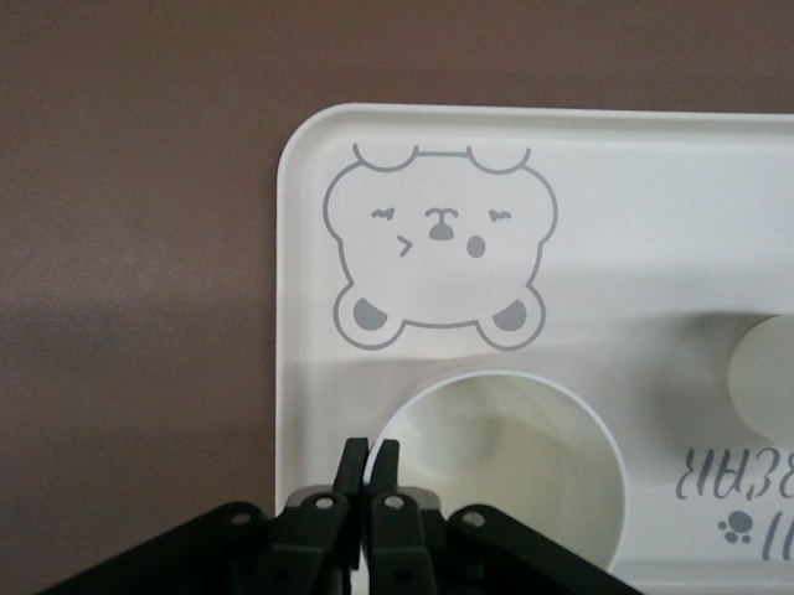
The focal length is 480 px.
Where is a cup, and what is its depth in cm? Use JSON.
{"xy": [503, 439], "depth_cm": 21.0}
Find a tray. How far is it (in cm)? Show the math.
Location: (618, 242)
Edges: (276, 346), (732, 351)
Size in pixels = sqrt((732 - 276)**2 + (351 - 346)**2) = 456 px
True size ~ 20.4 cm
Distance from the camera = focal length * true size / size in pixels = 480 * 20.4 / 456 = 21.5 cm
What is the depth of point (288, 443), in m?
0.211
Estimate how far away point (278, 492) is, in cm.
20.8
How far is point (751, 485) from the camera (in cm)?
21.9
